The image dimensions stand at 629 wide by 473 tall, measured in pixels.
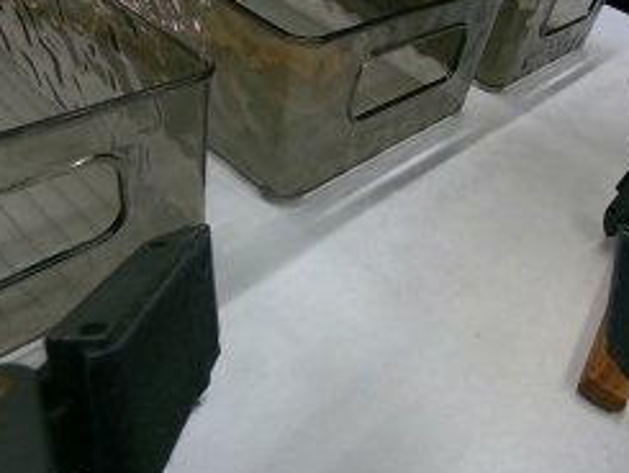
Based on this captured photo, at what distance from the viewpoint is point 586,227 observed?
260mm

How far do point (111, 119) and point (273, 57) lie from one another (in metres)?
0.072

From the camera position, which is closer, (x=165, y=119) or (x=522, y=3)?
(x=165, y=119)

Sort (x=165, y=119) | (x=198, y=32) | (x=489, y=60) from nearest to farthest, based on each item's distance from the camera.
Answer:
1. (x=165, y=119)
2. (x=198, y=32)
3. (x=489, y=60)

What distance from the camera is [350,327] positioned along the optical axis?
20.0cm

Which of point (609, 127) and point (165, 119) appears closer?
point (165, 119)

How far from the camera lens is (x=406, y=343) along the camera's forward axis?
0.198 meters

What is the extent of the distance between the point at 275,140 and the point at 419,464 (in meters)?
0.128

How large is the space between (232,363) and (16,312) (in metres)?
0.064

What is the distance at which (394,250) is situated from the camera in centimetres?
23.1

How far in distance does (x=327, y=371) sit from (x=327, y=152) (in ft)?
0.316

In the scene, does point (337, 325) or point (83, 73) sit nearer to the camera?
point (337, 325)

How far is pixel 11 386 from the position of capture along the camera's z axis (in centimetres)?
6.5

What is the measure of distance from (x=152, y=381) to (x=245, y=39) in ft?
0.516

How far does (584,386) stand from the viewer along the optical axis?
18.8 centimetres

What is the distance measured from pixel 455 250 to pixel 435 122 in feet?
0.312

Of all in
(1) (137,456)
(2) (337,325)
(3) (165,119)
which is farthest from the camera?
(2) (337,325)

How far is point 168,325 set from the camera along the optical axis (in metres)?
0.082

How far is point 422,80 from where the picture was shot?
336 mm

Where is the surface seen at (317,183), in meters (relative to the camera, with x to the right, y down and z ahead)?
(0.002, -0.024, 0.249)

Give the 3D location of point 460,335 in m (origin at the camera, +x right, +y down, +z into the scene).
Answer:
(0.055, 0.037, 0.204)

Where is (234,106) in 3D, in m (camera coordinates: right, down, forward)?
(-0.032, -0.053, 0.230)

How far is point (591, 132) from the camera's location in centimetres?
32.9
